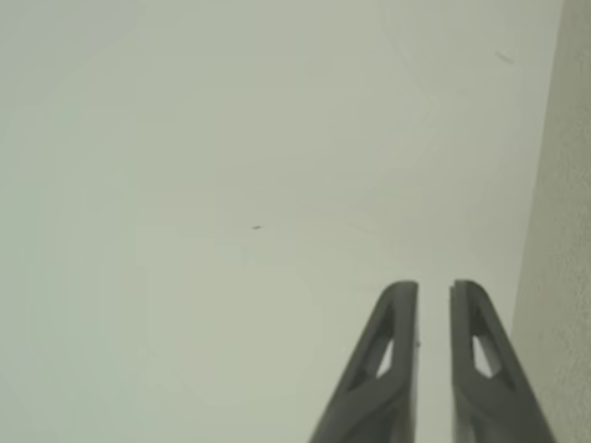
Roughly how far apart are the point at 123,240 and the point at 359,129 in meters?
0.28

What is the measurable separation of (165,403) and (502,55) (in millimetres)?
574

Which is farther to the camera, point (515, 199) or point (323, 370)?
point (323, 370)

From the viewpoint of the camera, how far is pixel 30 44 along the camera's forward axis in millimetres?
592

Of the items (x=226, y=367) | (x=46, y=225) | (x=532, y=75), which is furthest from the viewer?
(x=226, y=367)

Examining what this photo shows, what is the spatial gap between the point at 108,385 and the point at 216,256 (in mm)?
234

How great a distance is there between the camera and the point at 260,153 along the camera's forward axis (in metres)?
0.61

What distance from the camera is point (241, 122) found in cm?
60.1

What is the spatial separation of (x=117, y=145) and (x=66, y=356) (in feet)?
0.92

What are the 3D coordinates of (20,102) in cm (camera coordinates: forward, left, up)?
(62.2, 24.1, 10.7)

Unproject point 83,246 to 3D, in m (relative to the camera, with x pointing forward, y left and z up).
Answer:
(0.695, 0.211, -0.026)

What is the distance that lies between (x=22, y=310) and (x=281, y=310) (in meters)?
0.28

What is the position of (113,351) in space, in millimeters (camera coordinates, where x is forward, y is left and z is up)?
(765, 202, -150)

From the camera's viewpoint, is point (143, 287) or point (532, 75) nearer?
point (532, 75)

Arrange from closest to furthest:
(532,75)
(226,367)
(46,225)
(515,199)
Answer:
(532,75)
(515,199)
(46,225)
(226,367)

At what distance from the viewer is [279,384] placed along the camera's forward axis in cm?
77.4

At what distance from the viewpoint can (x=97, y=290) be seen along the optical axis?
0.72 meters

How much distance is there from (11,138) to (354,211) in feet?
1.06

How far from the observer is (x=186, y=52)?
1.887 ft

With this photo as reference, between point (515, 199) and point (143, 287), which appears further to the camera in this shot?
point (143, 287)

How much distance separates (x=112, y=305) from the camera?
732mm

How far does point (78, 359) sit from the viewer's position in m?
0.77

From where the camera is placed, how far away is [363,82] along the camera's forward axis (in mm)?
562
